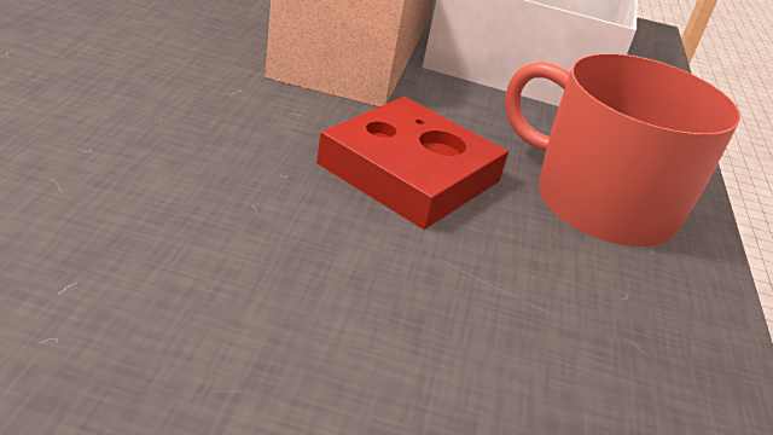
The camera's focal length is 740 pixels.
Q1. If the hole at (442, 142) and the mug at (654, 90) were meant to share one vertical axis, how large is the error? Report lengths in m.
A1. 0.11 m.

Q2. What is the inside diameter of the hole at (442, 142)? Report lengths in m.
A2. 0.03 m.

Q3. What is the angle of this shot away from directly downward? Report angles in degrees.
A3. 54 deg.

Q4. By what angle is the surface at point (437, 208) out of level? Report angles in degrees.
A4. 90 deg.

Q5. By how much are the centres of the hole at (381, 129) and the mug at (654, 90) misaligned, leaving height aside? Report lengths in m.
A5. 0.15 m.

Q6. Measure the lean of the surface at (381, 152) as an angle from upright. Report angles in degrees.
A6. 90 deg.

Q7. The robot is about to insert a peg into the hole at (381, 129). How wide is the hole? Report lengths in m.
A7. 0.02 m.

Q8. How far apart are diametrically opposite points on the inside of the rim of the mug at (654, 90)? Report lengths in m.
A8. 0.10 m.

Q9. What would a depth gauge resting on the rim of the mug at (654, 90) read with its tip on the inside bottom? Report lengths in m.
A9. 0.08 m.

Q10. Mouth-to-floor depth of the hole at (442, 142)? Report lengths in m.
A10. 0.01 m.

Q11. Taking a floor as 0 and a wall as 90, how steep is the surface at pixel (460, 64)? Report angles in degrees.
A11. 90 deg.

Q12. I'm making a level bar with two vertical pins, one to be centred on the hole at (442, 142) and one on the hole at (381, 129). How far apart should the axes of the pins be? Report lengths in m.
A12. 0.04 m.

